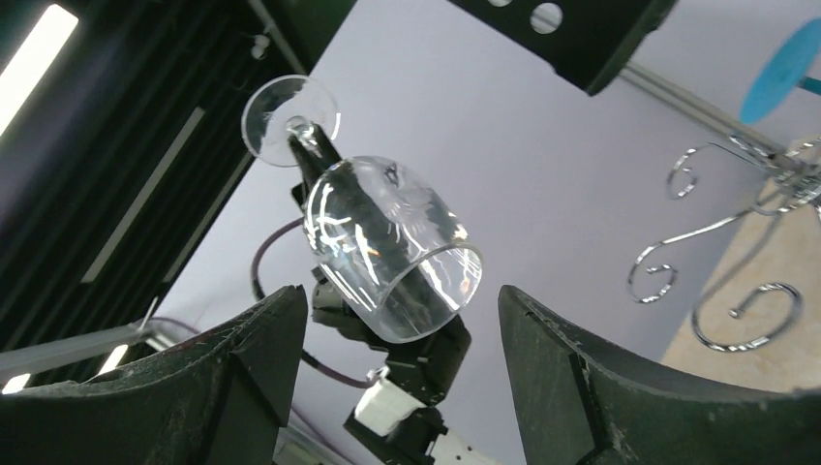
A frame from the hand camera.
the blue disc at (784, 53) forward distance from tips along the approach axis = 21.6 cm
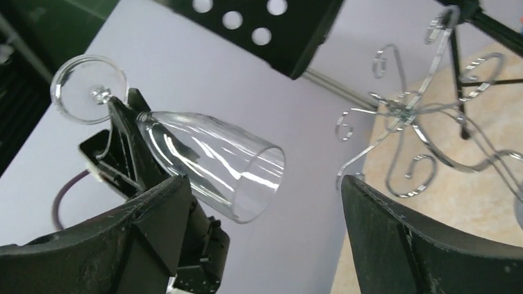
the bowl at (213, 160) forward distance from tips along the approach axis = 7.9 cm
